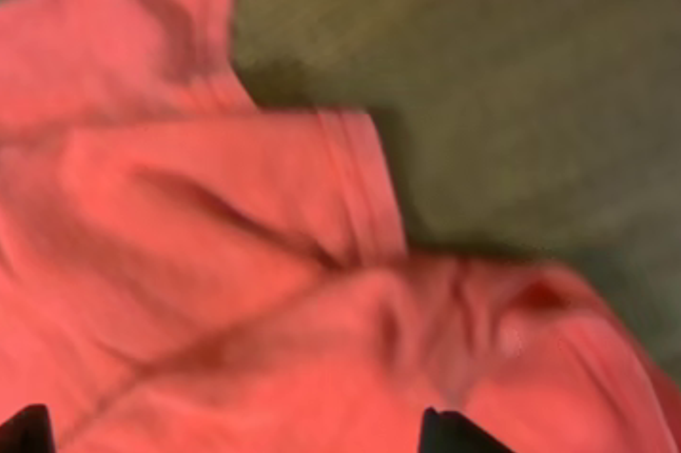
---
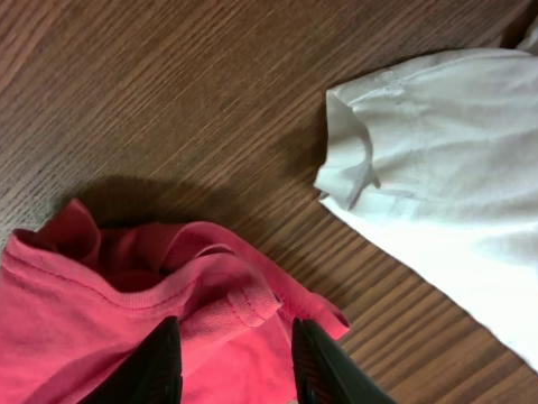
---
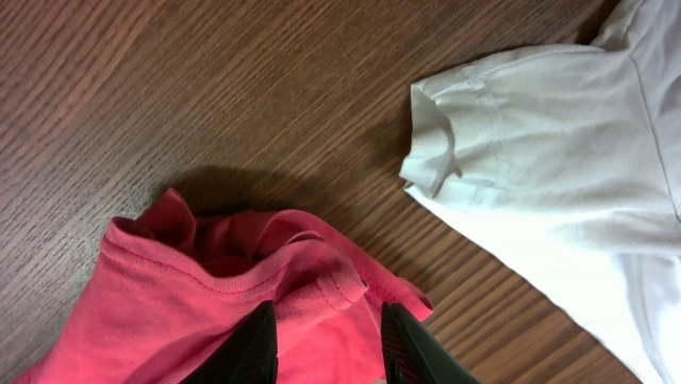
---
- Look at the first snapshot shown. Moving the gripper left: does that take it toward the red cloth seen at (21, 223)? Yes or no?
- yes
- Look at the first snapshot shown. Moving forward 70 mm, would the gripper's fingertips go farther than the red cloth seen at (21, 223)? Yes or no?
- no
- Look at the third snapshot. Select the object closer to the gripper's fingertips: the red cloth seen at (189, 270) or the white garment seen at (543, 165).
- the red cloth
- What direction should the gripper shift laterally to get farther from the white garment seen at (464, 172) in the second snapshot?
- left
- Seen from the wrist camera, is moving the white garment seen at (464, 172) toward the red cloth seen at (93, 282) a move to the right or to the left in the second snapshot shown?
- left
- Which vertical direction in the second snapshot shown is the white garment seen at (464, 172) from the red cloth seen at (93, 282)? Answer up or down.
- up
